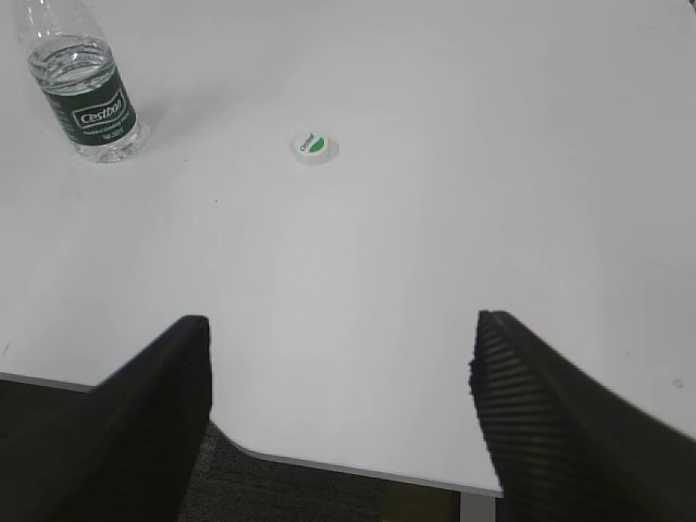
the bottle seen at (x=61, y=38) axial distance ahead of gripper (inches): 11
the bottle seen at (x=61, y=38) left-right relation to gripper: left
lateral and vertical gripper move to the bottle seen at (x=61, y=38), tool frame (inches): 7 to the left and 2 up
